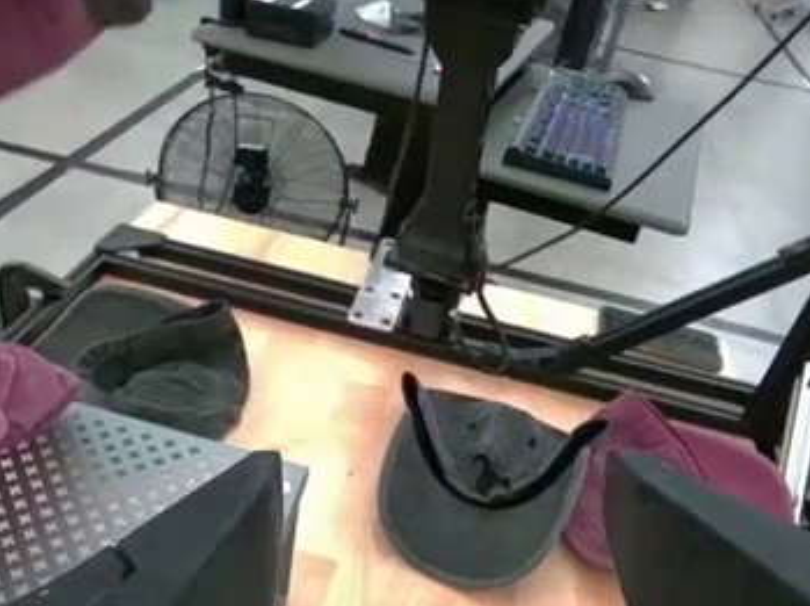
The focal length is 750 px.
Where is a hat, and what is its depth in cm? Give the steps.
Location: (481, 477)
Endpoints: (384, 467), (567, 514)
Span in the image = √((567 - 384)² + (514 - 467)²) = 189 px
Real span ≈ 15.4 cm
Distance = focal length × real span / span in the image = 750 × 15.4 / 189 = 61.1 cm
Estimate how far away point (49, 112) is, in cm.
314.4
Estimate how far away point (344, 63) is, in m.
1.15
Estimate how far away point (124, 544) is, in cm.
7.5
